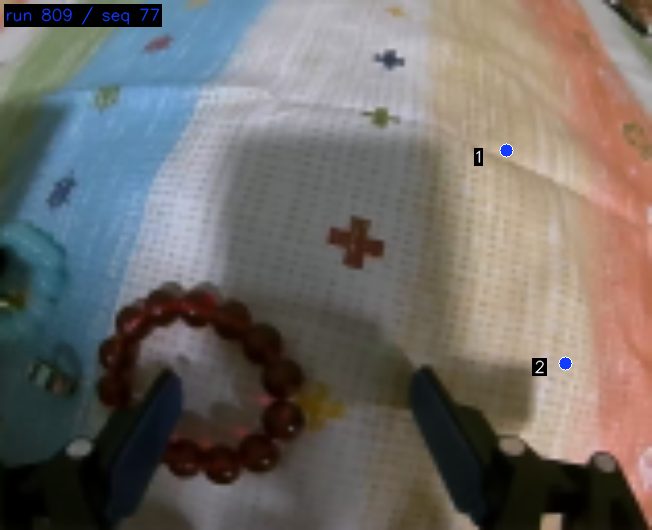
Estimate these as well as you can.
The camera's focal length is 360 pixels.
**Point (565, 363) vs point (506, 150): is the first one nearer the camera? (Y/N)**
Y.

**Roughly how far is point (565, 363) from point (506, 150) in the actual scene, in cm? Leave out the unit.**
9.8

